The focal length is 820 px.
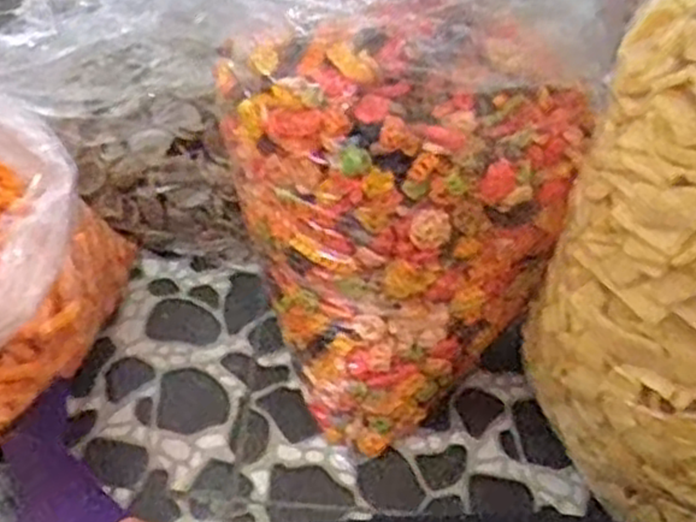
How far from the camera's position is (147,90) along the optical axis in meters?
1.02

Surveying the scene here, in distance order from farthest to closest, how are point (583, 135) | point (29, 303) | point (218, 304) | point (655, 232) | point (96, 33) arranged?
point (218, 304) > point (96, 33) > point (583, 135) > point (29, 303) > point (655, 232)

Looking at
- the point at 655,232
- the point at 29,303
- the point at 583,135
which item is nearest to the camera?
the point at 655,232

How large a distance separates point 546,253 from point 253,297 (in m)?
0.40

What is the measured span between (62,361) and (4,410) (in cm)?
6.8

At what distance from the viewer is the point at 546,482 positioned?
0.88 m

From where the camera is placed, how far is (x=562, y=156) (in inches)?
30.89

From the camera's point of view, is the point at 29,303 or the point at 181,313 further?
the point at 181,313

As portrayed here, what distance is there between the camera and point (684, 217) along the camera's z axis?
0.56 meters

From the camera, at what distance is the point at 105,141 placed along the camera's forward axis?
3.259ft

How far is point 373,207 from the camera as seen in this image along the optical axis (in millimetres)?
755

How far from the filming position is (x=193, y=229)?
1052 mm

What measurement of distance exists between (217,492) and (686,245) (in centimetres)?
52.2

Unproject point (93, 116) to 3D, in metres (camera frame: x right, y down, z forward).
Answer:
(-0.311, -0.177, 0.985)

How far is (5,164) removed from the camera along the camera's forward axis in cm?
81.9

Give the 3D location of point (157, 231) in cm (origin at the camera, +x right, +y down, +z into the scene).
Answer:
(-24.6, -3.8, 105.0)

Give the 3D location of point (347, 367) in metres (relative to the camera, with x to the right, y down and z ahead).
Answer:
(-0.001, 0.111, 0.862)

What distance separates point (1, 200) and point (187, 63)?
338 mm

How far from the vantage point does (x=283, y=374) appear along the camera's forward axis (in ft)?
3.15

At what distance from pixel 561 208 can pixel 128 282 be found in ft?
1.81

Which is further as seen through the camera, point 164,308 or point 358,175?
point 164,308

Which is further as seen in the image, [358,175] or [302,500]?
[302,500]

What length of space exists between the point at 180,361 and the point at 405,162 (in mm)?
391
